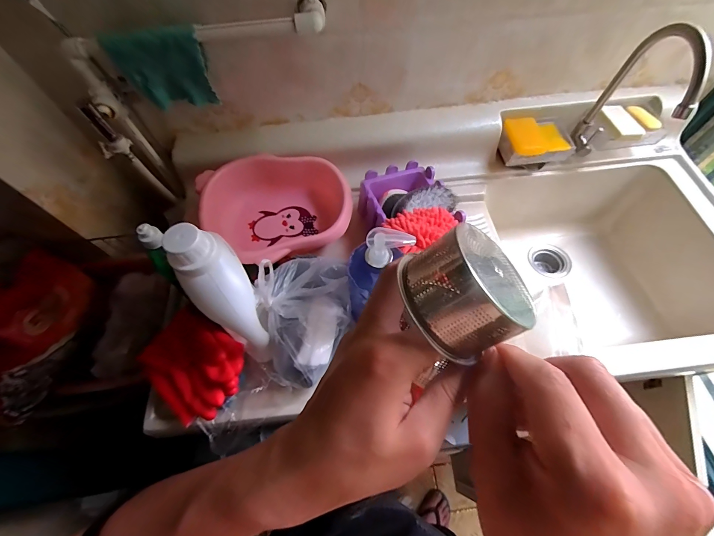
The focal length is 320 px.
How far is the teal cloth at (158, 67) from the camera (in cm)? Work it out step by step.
Edge pixels: (97, 36), (218, 101)
Physical size ≈ 23.3 cm
Size in the image = √((218 − 97)² + (101 − 36)²) = 137 px
Depth = focal length × physical size ÷ size in the image = 320 × 23.3 ÷ 137 = 54.4 cm
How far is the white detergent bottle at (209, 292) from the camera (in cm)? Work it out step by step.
Edge pixels: (187, 222), (257, 348)
Physical size ≈ 20.2 cm
Size in the image = √((257 − 187)² + (348 − 222)²) = 144 px
Depth = focal length × physical size ÷ size in the image = 320 × 20.2 ÷ 144 = 44.9 cm
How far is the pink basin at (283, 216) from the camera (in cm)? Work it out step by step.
Edge pixels: (198, 209), (352, 209)
Physical size ≈ 31.8 cm
Size in the image = 352 − 198 = 154 px
Depth = focal length × physical size ÷ size in the image = 320 × 31.8 ÷ 154 = 66.1 cm
